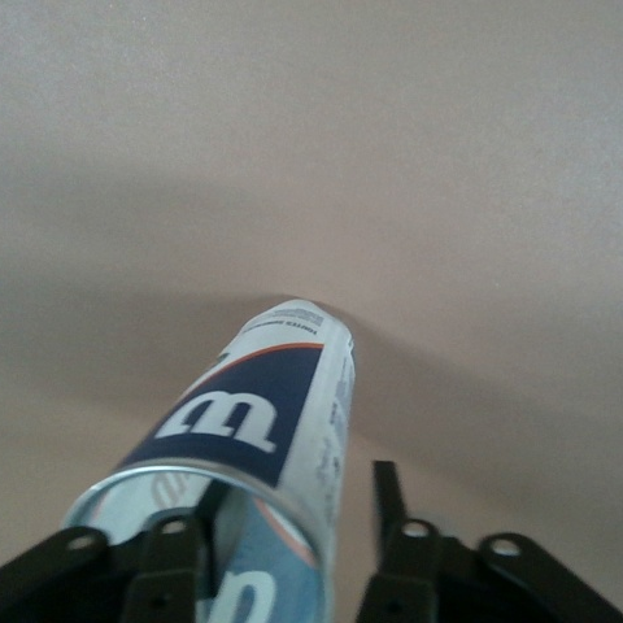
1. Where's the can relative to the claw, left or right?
Left
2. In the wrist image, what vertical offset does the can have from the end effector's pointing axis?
Up 1.2 in
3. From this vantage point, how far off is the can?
Around 6.1 in
